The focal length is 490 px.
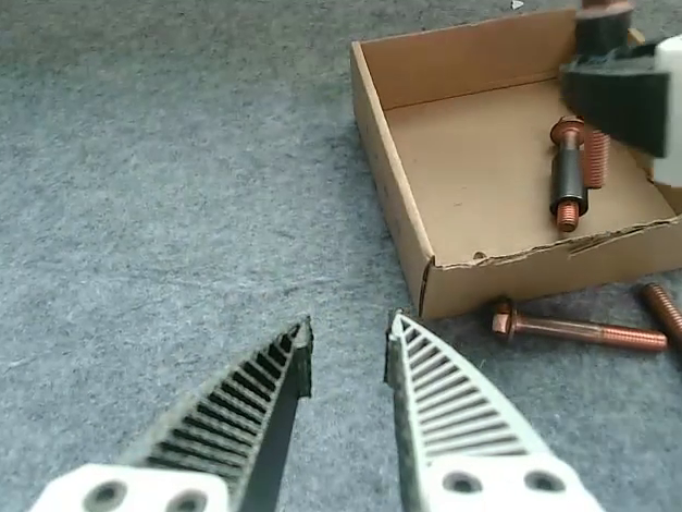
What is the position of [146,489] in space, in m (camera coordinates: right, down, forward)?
(-0.029, 0.034, 0.073)

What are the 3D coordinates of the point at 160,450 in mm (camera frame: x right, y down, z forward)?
(-31, 33, 85)

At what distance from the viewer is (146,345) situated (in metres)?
0.23

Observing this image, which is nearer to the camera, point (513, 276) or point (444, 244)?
point (513, 276)

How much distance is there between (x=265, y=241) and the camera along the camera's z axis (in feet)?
0.87

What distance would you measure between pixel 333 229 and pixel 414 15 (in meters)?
0.21

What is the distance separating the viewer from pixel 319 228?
26.7cm

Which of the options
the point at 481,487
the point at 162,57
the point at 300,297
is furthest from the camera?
the point at 162,57

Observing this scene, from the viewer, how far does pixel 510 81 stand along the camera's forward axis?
31.3 cm

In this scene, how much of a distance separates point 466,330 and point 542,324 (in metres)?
0.03

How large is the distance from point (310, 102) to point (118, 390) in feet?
0.69

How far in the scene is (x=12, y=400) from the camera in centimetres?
22.3

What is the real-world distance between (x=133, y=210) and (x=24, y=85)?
0.573 ft

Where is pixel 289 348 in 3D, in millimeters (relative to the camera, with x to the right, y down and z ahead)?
(-12, 22, 120)

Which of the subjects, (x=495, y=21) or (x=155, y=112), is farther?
(x=155, y=112)

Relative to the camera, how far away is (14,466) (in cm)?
20.5

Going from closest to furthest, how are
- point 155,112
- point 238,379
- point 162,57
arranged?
1. point 238,379
2. point 155,112
3. point 162,57

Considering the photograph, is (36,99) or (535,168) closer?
(535,168)

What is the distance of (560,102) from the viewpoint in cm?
30.6

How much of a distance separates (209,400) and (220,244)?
17.6cm

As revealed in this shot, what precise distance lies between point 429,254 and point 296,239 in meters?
0.10

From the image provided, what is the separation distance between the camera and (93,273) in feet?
0.85

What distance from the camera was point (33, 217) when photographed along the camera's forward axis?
28.8 centimetres
